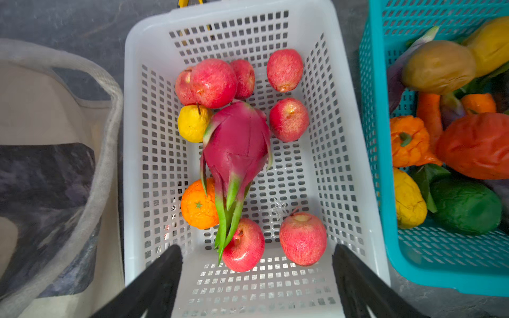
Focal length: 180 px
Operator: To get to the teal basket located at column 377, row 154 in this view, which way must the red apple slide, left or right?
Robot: right
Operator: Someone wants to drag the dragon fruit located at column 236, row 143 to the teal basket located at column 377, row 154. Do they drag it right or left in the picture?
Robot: right
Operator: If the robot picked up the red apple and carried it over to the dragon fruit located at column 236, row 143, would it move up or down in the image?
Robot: up
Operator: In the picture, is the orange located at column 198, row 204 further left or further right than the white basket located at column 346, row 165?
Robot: left
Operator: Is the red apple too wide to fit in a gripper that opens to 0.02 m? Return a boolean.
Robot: true
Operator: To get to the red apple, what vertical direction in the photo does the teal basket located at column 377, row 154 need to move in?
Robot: down
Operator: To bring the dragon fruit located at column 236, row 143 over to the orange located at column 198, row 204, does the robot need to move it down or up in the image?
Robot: down
